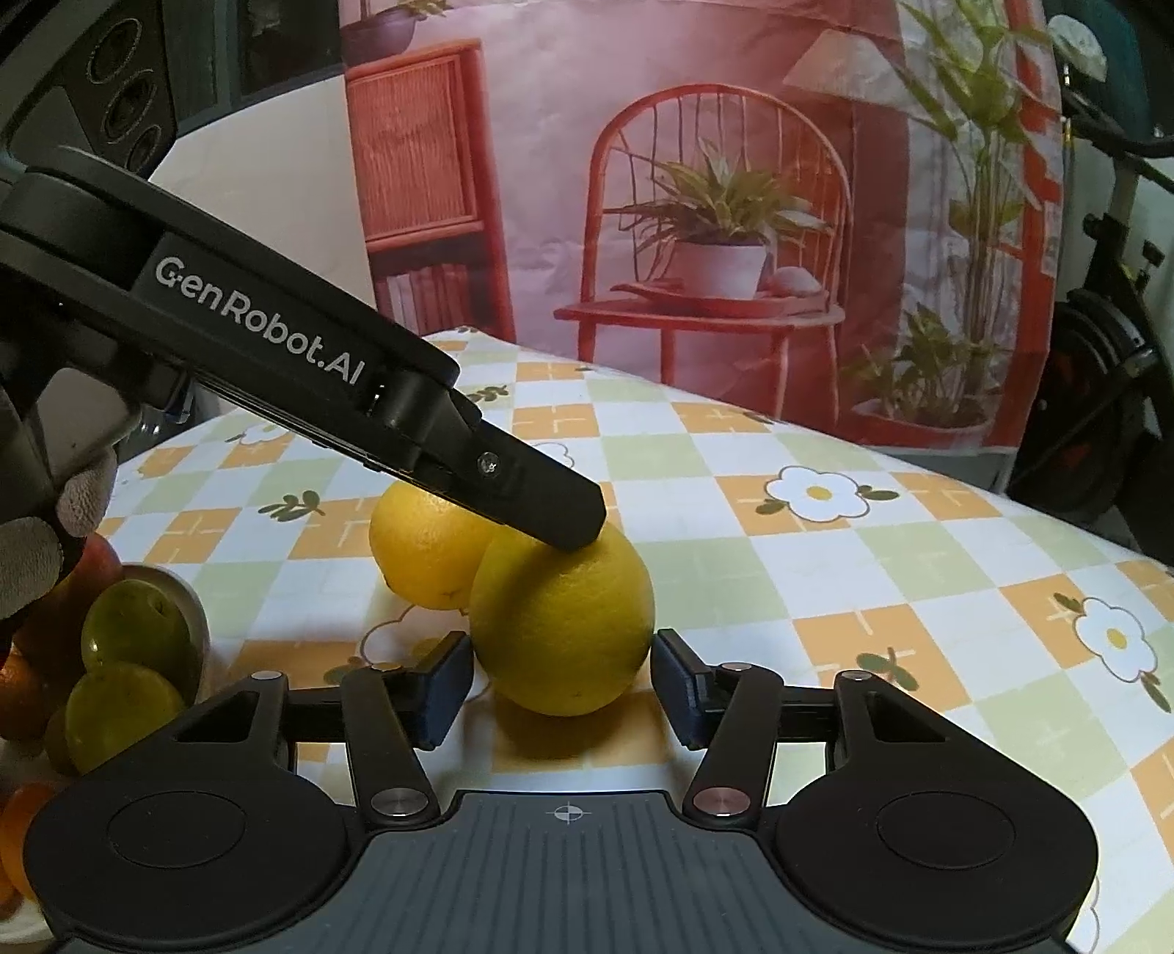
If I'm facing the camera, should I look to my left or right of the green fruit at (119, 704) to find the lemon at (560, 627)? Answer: Left.
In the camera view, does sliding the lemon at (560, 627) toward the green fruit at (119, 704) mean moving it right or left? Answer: Left.
